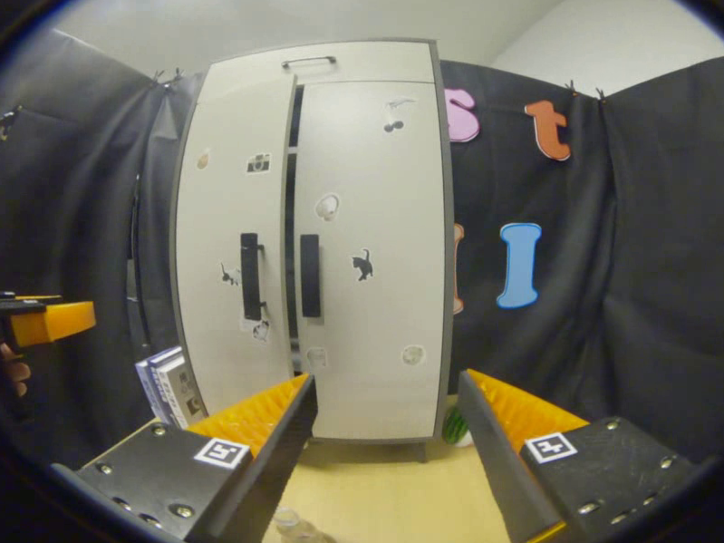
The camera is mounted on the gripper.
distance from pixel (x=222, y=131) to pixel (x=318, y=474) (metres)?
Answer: roughly 0.877 metres
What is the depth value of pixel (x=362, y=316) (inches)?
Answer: Around 18.9 inches.
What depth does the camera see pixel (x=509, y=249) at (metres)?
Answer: Its depth is about 0.846 metres.
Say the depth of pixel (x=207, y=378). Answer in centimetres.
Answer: Its depth is about 51.3 centimetres.
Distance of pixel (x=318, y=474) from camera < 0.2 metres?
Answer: No.
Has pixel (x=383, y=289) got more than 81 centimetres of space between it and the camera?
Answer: No.
